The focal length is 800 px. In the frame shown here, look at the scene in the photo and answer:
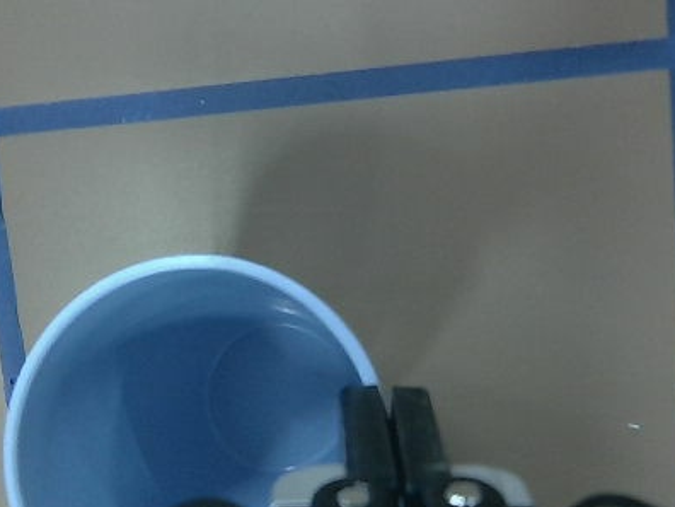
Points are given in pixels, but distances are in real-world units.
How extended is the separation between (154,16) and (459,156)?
112 millimetres

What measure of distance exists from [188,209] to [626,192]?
0.480ft

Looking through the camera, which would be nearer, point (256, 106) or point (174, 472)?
point (174, 472)

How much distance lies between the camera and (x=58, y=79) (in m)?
0.27

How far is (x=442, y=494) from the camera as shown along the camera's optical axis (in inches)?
4.55

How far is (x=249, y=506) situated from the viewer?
25.0cm

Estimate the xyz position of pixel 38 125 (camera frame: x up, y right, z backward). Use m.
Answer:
(0.044, -0.104, -0.275)

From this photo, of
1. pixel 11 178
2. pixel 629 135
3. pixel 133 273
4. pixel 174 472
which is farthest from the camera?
pixel 11 178

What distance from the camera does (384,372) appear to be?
278 mm

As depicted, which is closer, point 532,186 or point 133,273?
point 133,273

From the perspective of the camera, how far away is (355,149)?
0.873 ft

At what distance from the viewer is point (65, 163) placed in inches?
10.88

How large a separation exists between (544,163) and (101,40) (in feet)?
0.50

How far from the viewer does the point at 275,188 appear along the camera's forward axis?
0.888 ft

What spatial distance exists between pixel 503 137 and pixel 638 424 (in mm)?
108

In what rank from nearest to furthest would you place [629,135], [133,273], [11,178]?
[133,273], [629,135], [11,178]

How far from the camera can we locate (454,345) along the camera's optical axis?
0.899 ft

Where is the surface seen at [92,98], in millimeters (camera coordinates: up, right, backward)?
(53, -84, -272)

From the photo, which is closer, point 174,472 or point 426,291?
point 174,472

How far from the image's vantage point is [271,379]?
262 millimetres

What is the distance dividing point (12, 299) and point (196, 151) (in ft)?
0.29

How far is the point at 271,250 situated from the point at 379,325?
0.04 m

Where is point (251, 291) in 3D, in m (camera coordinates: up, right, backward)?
(-0.010, -0.023, -0.210)
